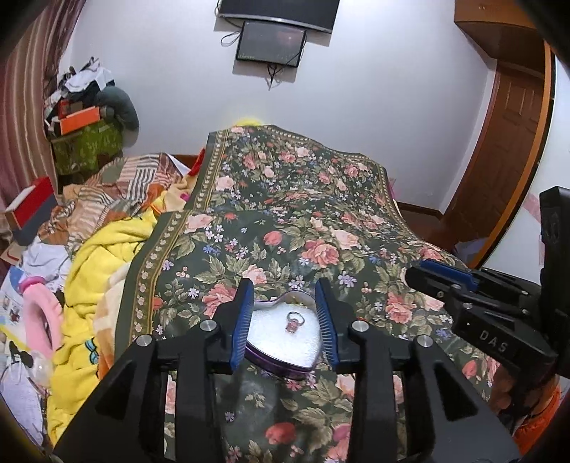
How far back from the lens is the point at (400,288)?
Around 32.1 cm.
Guess how far the point at (269,73) is from the lens.
The depth is 115.4 cm.
does the point at (317,198) sit further than 30 cm away from the lens
yes
